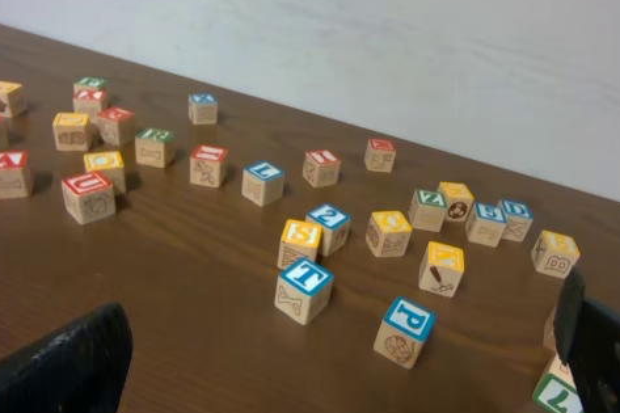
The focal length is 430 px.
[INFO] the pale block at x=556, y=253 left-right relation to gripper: right
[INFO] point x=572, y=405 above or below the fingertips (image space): below
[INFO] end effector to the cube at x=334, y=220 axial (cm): 25
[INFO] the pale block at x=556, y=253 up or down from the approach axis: down
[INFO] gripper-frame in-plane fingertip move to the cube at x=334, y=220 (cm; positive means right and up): [-1, -11]
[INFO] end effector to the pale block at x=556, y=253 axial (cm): 27
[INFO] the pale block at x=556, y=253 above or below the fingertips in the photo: above
